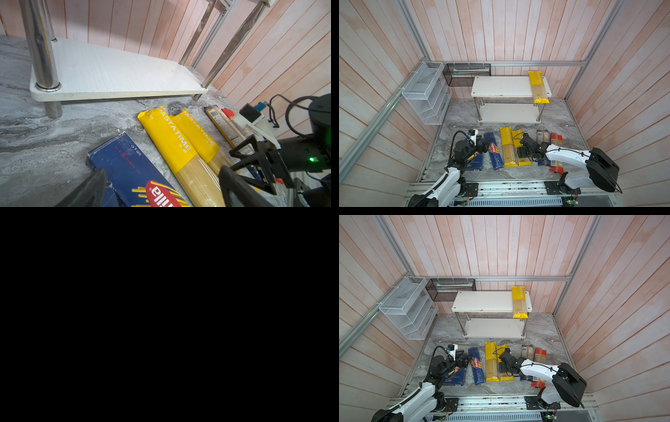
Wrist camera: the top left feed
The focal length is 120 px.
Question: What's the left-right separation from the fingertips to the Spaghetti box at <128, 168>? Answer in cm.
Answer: 4.9 to the left

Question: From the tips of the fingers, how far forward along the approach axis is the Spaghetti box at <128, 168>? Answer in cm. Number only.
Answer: 5.8

